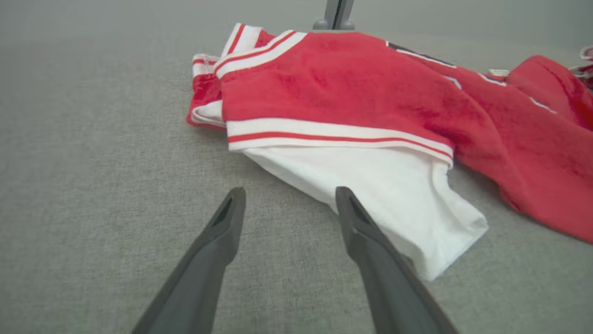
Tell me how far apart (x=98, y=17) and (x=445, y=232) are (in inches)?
29.40

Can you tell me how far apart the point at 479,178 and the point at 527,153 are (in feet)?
0.17

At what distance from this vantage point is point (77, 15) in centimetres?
46.9

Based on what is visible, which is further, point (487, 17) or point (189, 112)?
point (487, 17)

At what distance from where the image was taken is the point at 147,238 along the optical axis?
128mm

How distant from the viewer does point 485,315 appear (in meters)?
0.12

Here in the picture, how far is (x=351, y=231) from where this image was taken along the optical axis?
0.269ft

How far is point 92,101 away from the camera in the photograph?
0.18 meters

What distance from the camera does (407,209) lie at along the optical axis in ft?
0.44

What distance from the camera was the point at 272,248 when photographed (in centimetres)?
13.1

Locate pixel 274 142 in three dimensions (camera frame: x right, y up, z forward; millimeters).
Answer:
(-12, 20, 128)

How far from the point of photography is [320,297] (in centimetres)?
12.1

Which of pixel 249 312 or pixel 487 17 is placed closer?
pixel 249 312

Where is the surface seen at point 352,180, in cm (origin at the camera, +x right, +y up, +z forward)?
(3.4, -0.2, 13.5)

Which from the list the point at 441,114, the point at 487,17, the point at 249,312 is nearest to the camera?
the point at 249,312

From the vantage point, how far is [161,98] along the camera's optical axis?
0.623 ft

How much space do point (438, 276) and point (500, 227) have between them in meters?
0.07

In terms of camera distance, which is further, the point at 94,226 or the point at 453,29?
the point at 453,29

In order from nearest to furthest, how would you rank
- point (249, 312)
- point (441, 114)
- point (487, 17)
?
1. point (249, 312)
2. point (441, 114)
3. point (487, 17)

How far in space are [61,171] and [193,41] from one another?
0.19 m

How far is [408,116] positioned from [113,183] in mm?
205

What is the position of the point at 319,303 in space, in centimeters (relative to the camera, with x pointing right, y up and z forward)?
(1.3, -6.7, 11.9)

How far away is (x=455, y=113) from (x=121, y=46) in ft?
1.06
